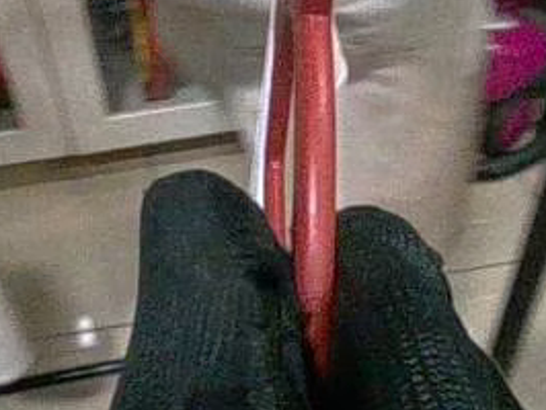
distance from camera to the surface at x=50, y=85? I need it in meters. -> 1.148
Compare the surface at x=243, y=257 with the surface at x=528, y=259: which one is closer to the camera? -> surface at x=243, y=257
nearer the camera? the surface at x=464, y=35 or the surface at x=31, y=68 -> surface at x=464, y=35
Compute the depth of the surface at x=21, y=13 in camera coordinates. I need it in meters. -> 1.056
is the camera less than 2 m away from the surface at x=144, y=158
(Y/N) -> Y
How much is the distance from the surface at x=464, y=35 to the surface at x=50, y=85? I need it in meters. -> 0.759
So how far is the surface at x=21, y=13 from the surface at x=144, y=158? I need it in meters. -> 0.321
